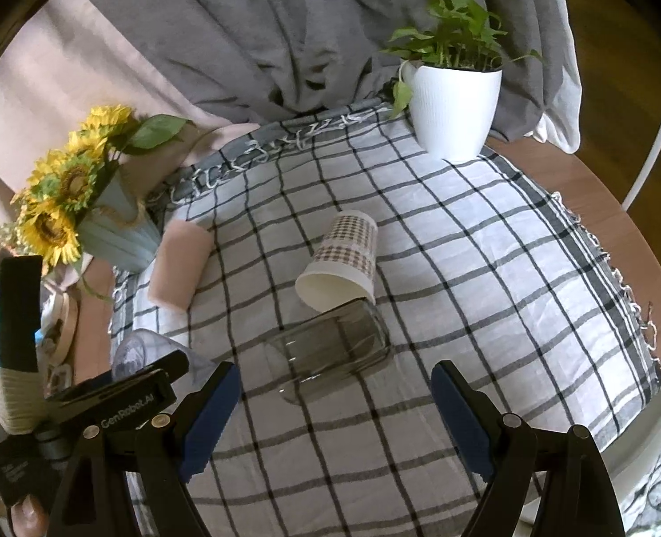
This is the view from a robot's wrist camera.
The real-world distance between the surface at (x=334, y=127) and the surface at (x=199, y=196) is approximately 27.2 centimeters.
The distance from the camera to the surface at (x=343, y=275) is 21.6 centimeters.
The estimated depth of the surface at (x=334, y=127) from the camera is 44.3 centimeters.
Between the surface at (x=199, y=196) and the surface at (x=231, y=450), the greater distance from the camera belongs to the surface at (x=199, y=196).
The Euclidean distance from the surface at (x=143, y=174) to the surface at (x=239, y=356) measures 38.8 centimeters.
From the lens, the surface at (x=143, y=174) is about 39.6 centimeters away.
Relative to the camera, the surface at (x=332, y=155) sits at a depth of 41.3 centimeters.
